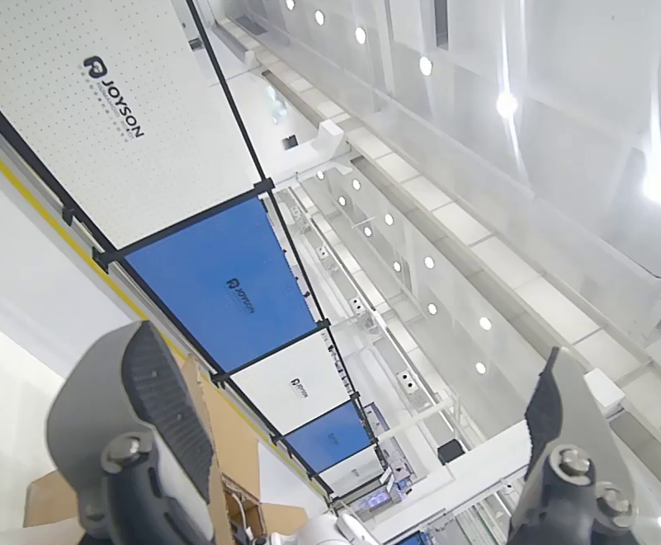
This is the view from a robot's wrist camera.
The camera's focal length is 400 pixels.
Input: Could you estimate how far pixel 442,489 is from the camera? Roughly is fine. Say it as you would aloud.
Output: fifteen feet
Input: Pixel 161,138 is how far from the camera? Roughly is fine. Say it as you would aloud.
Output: eight feet
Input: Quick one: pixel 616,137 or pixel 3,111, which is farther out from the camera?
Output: pixel 616,137
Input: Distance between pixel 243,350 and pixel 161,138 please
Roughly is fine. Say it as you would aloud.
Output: five feet
